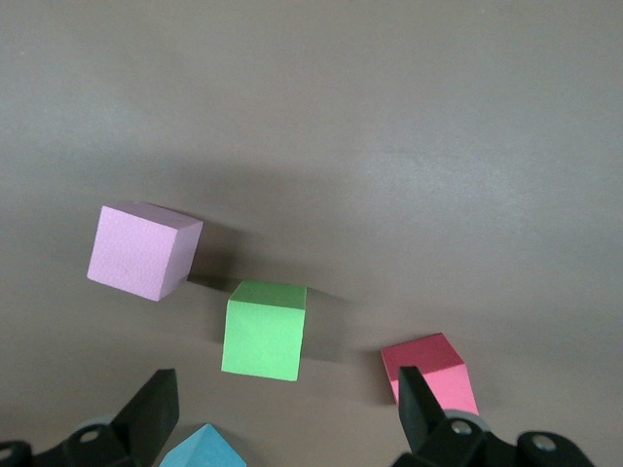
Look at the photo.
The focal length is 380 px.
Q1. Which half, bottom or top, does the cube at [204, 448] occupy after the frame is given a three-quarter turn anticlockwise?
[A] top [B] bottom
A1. [A] top

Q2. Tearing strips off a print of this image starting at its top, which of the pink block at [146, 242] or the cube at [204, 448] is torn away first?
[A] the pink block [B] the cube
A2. [A] the pink block

